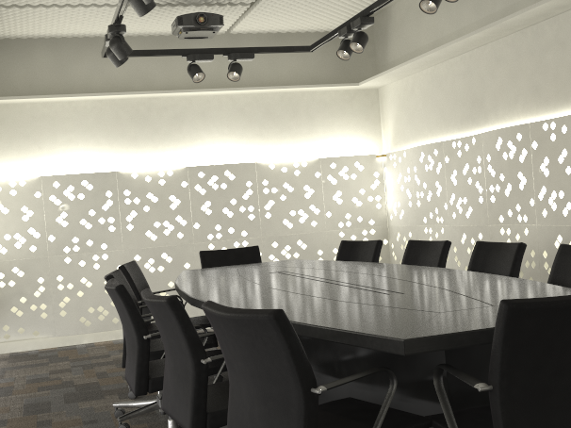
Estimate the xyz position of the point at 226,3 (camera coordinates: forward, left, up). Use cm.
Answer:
(609, 43, 153)

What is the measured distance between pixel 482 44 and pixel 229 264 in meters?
2.34

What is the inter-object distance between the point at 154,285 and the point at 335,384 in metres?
5.05

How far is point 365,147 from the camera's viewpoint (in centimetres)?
770

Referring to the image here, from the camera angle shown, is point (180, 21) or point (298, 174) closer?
point (180, 21)

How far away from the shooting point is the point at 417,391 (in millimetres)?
2529

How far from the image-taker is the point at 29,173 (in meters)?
6.86

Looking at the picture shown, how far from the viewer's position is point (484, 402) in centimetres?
245

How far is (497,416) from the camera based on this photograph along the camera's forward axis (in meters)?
1.95

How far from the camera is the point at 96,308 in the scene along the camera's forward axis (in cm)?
685

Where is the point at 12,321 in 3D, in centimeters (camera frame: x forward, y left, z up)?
(669, 218, -86)

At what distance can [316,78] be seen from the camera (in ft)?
24.8

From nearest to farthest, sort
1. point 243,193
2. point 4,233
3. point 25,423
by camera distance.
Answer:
point 25,423, point 4,233, point 243,193

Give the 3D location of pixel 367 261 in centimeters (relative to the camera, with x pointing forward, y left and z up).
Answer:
(516, -51, -29)

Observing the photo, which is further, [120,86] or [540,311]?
[120,86]

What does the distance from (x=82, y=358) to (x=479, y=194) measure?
315 cm

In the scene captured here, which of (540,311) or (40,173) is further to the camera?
(40,173)

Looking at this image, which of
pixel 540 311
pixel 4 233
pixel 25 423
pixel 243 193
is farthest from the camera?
pixel 243 193

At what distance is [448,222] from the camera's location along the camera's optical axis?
21.2 feet

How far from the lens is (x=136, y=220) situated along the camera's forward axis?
22.8 feet

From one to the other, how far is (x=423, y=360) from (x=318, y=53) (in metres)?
5.43

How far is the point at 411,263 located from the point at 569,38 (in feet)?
5.41

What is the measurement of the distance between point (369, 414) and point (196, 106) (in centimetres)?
519
